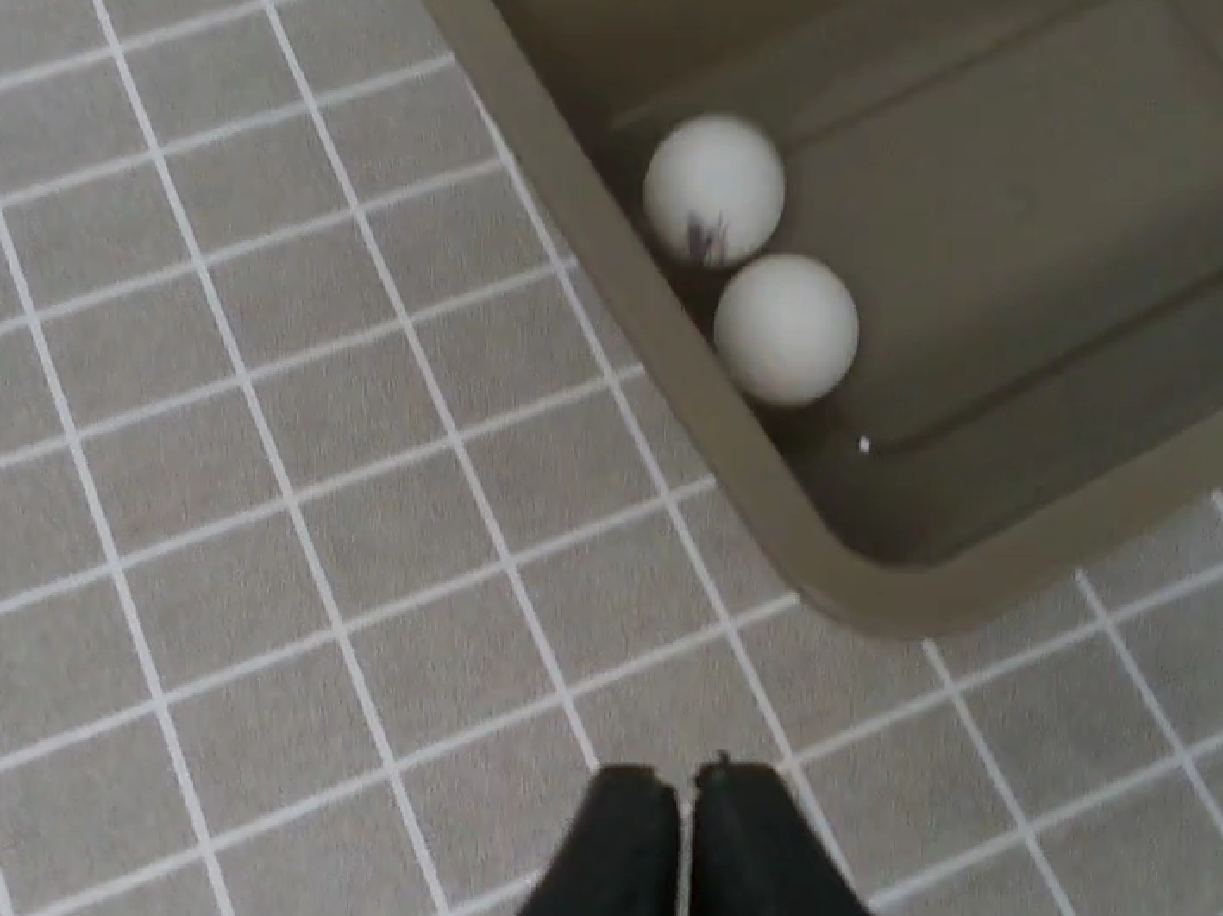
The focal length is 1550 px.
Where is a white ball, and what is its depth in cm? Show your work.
Location: (782, 332)
Endpoints: (734, 278), (838, 381)
Size in the image = sqrt((838 - 734)^2 + (381 - 278)^2) = 146 px
True size: about 4.0 cm
Depth = focal length * true size / size in the image = 1550 * 4.0 / 146 = 42.5 cm
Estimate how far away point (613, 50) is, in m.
0.46
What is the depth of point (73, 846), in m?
0.38
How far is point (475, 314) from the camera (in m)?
0.45
